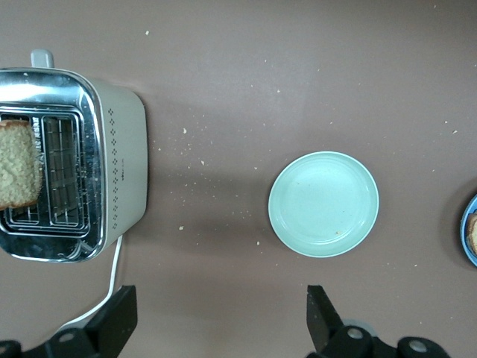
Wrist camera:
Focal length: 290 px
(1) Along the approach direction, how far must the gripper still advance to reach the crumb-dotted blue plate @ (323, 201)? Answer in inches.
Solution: about 14.7 inches
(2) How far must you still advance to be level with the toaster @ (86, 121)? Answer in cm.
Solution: about 19.1 centimetres
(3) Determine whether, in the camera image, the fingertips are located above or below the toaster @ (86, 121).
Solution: below
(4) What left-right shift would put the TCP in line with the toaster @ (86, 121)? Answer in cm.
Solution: left 17.5 centimetres
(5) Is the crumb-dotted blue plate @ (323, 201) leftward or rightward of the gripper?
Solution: right
